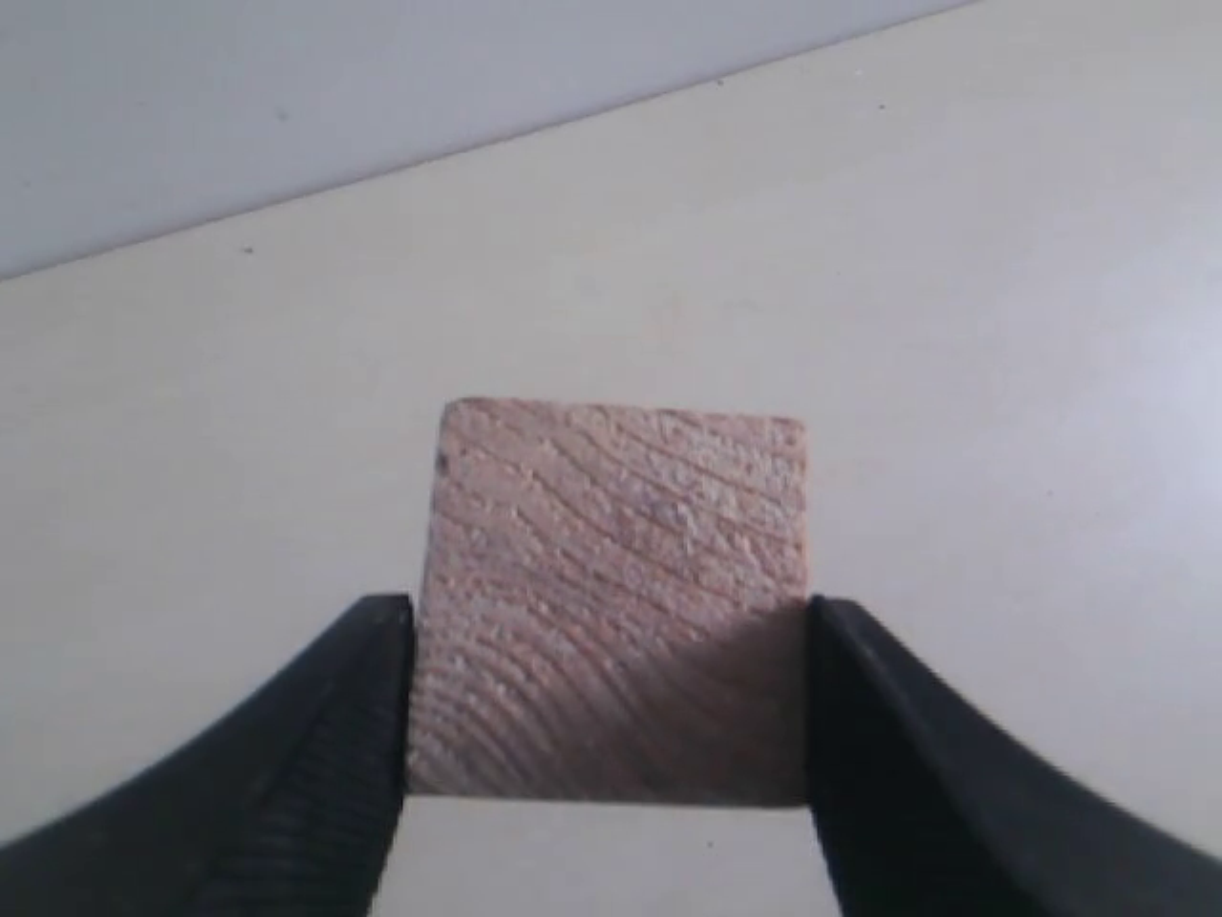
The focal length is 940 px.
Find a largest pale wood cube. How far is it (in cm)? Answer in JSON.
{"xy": [613, 597], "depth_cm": 10.9}
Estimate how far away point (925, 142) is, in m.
0.374
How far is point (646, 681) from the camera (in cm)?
9.3
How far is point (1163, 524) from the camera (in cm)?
34.6
